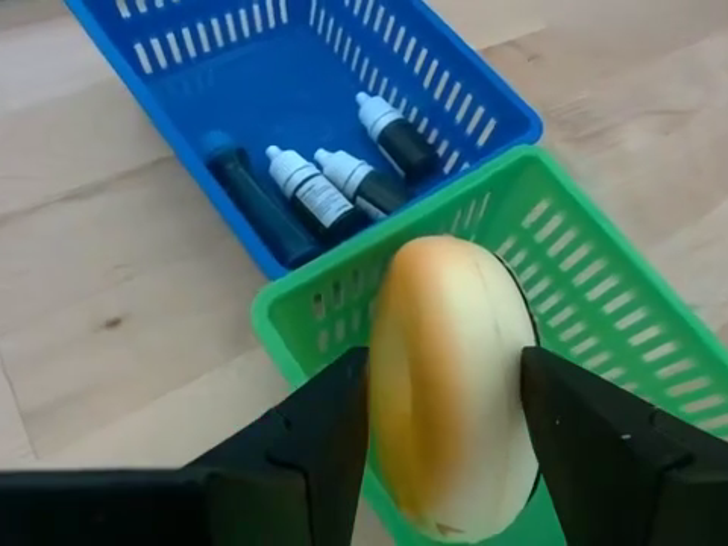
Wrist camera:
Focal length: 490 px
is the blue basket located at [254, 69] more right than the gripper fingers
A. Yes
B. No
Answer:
B
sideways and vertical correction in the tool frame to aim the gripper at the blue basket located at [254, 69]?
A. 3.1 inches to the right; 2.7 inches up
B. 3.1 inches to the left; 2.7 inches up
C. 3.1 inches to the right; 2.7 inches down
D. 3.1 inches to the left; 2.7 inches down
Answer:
B
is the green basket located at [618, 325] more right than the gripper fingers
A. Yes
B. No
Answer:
A
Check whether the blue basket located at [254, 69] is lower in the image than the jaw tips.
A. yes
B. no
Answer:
B
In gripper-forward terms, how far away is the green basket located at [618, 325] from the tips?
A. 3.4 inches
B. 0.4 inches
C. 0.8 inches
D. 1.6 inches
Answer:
D
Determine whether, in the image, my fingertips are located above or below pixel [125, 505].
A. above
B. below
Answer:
A
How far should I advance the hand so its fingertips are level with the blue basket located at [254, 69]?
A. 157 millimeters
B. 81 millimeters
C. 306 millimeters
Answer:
A
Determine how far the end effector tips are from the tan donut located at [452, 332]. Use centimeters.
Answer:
0.8 centimeters.
